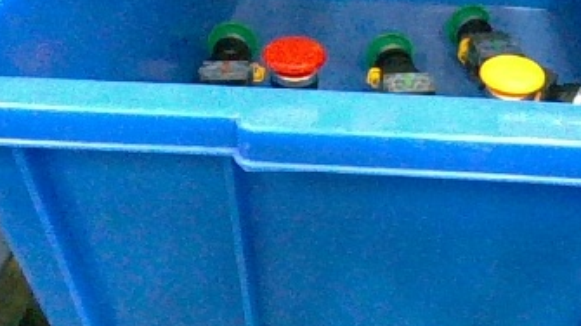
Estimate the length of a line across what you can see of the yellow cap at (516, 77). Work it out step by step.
Physical size ≈ 4.7 cm
Edge pixels: (479, 73), (544, 80)
Apparent size = √((544 - 479)² + (80 - 73)²) = 65 px
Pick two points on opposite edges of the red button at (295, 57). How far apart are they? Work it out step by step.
Physical size ≈ 4.7 cm
Edge pixels: (262, 57), (326, 57)
Apparent size = 326 - 262 = 64 px
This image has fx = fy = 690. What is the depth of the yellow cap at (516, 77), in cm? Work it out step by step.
Distance = focal length · physical size / apparent size = 690 · 4.7 / 65 = 49.9 cm
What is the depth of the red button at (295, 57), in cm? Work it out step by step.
Distance = focal length · physical size / apparent size = 690 · 4.7 / 64 = 50.7 cm
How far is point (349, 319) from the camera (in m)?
0.268
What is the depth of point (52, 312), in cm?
27.8
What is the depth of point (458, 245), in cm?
23.9
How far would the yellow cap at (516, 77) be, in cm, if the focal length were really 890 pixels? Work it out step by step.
Distance = focal length · physical size / apparent size = 890 · 4.7 / 65 = 64.4 cm
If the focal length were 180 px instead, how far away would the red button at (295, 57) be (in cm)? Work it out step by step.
Distance = focal length · physical size / apparent size = 180 · 4.7 / 64 = 13.2 cm
